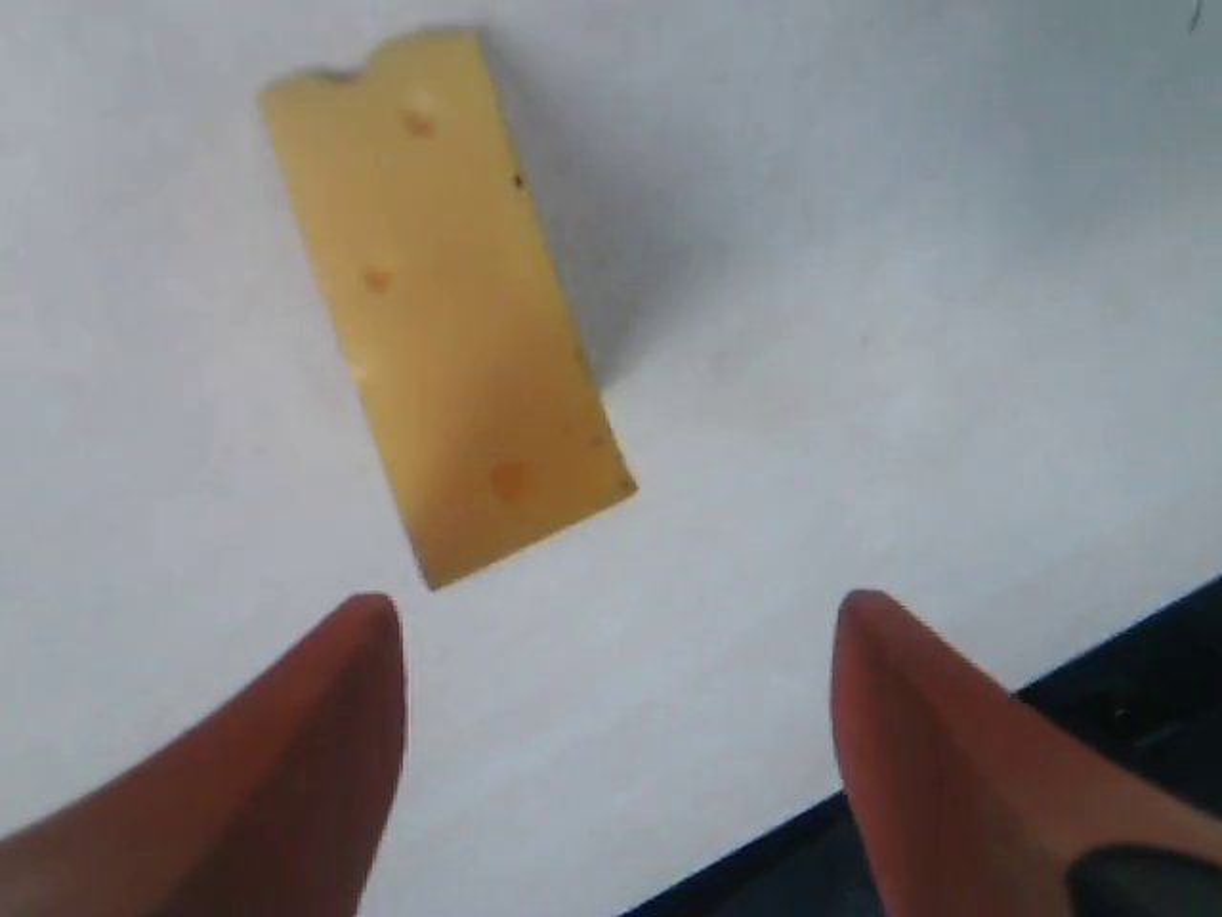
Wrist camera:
Along its longest axis, how long is the yellow-orange cheese in cm? 6.9 centimetres
I'm about to grab the yellow-orange cheese. How wide is it in cm? 3.0 centimetres
Camera-to-yellow-orange cheese range in cm? 12.5 centimetres
